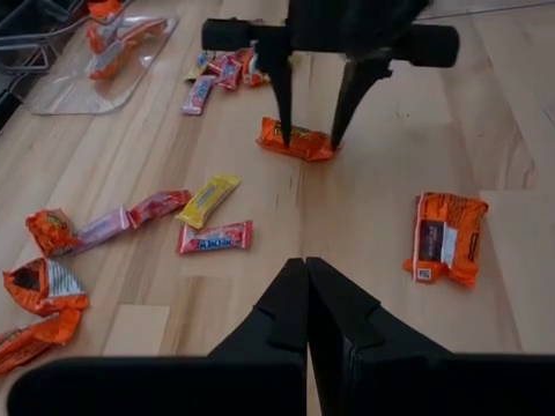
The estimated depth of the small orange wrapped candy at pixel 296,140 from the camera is 13 in.
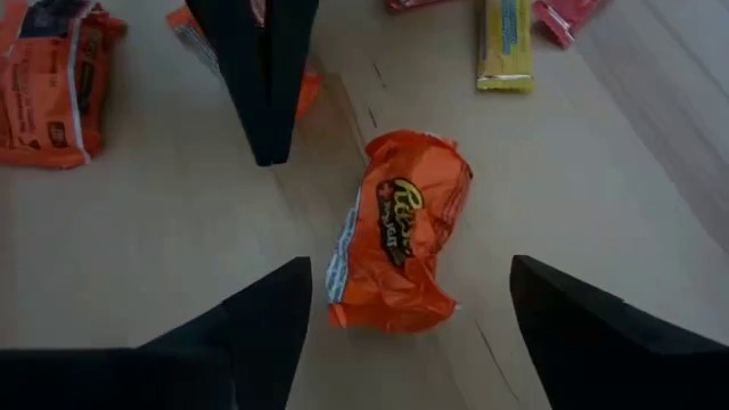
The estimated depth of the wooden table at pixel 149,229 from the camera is 5 in.
